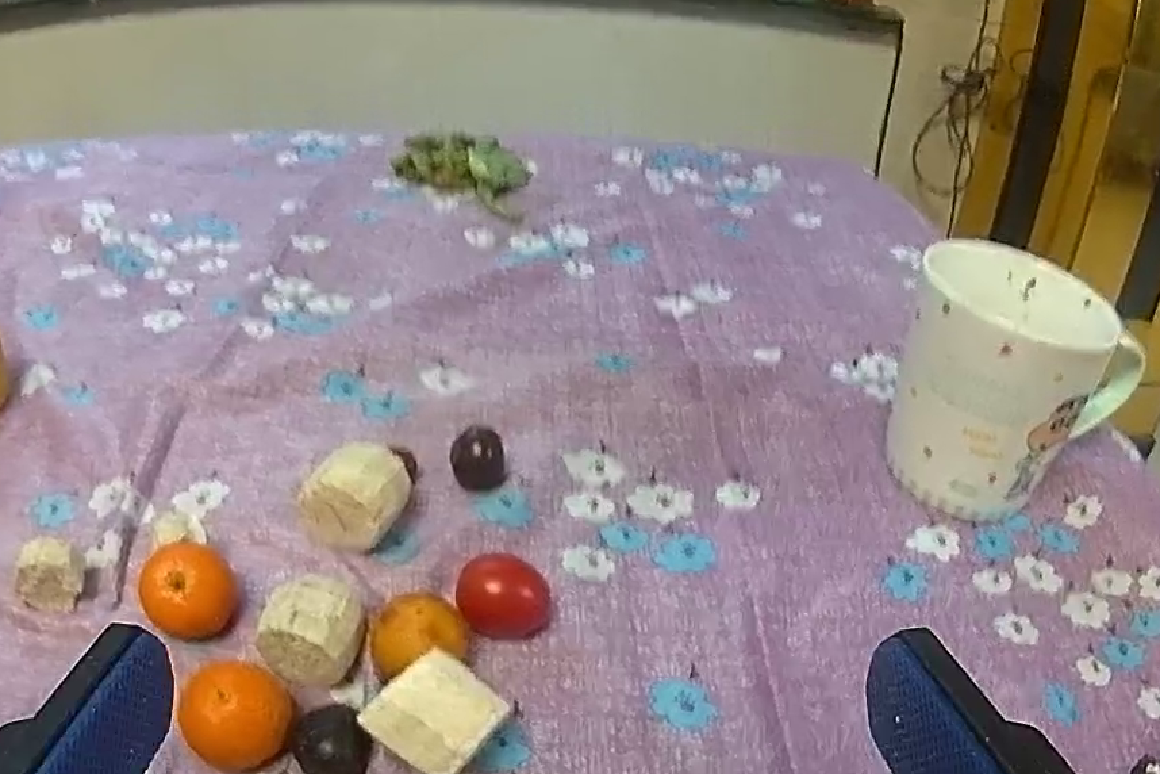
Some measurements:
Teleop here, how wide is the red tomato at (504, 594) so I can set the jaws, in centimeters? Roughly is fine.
About 3cm across.
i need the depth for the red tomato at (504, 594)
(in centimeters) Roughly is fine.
28cm from the camera.
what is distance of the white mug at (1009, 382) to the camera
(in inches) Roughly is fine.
Depth: 12in.
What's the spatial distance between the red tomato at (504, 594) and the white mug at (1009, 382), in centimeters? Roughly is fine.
approx 22cm
